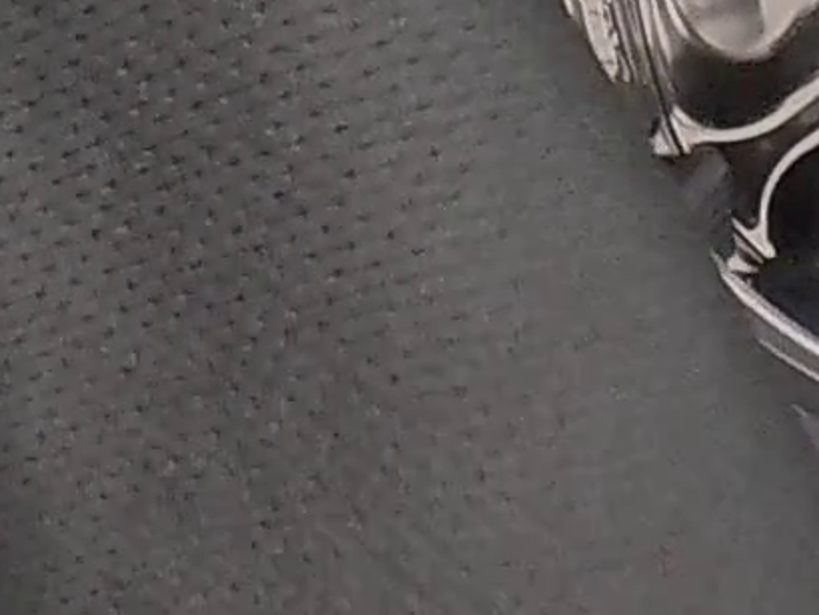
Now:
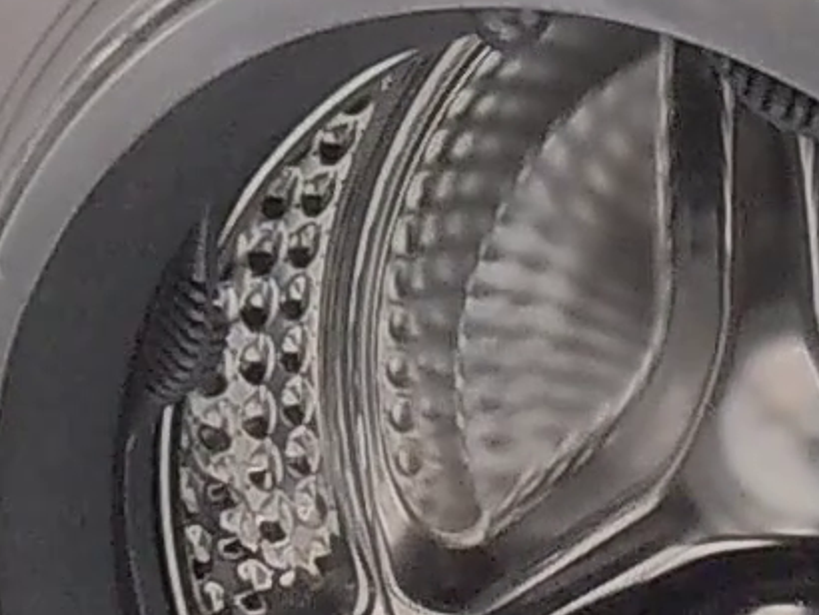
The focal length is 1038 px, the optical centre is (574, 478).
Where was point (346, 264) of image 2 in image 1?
out of view
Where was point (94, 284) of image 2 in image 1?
out of view
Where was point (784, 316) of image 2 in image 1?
out of view
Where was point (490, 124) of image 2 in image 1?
out of view
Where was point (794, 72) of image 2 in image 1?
out of view
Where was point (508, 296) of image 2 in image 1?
out of view
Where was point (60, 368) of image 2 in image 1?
out of view
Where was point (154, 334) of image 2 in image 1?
out of view
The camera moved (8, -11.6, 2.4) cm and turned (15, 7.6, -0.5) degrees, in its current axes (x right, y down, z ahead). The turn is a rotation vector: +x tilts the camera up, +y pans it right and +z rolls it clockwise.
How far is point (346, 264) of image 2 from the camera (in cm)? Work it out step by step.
Same point in image 1: out of view, so can't triangulate
Estimated depth ≈ 52.0 cm
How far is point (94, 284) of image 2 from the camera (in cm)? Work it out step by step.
Same point in image 1: out of view, so can't triangulate
Estimated depth ≈ 22.7 cm
